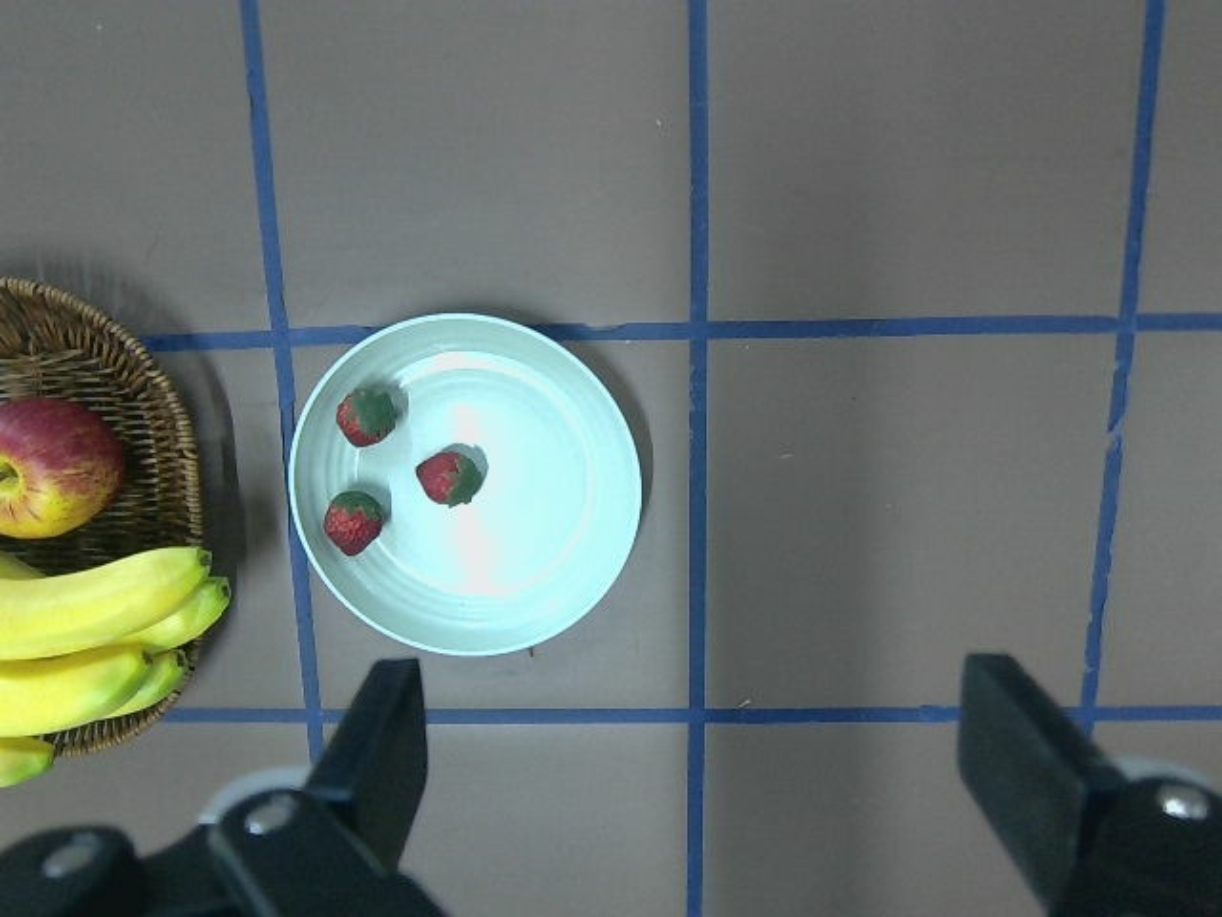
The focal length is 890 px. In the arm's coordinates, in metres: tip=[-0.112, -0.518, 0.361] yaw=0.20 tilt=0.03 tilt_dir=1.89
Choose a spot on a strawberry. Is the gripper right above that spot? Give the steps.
Strawberry: pixel (354, 516)
Going straight down, the gripper lands at: (663, 412)
Error right in the image ≈ -0.170 m
Error up in the image ≈ -0.050 m
Image right, in the arm's axes = (cos(yaw), sin(yaw)) = (cos(0.20), sin(0.20)) = (0.980, 0.199)
Image up, in the arm's axes = (-sin(yaw), cos(yaw)) = (-0.199, 0.980)
Move = error right * image right + error up * image up = -0.170 * (0.980, 0.199) + (-0.050) * (-0.199, 0.980) = (-0.157, -0.083) m
New position = tip + move = (-0.112, -0.518) + (-0.157, -0.083) = (-0.269, -0.601) m
Distance to move = sqrt((-0.157)^2 + (-0.083)^2) = 0.178 m
Lined up (within 0.02 m)? 0.178 >= 0.02, so no
